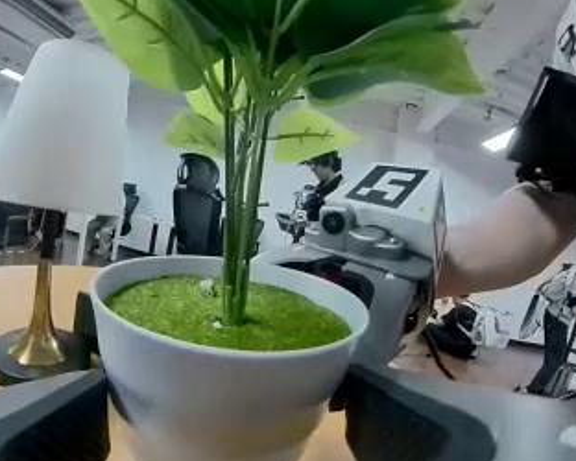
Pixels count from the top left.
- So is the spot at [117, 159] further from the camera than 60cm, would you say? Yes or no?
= no
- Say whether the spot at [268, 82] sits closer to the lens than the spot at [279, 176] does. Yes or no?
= yes
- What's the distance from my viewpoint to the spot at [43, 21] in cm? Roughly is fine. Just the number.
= 176
